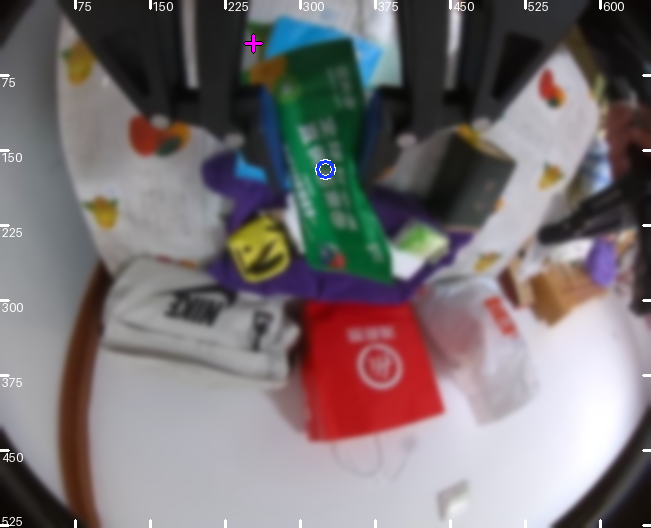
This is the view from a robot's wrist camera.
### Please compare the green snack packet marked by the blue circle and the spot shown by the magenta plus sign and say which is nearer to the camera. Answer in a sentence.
Of the green snack packet marked by the blue circle and the spot shown by the magenta plus sign, the shallower in depth is the green snack packet marked by the blue circle.

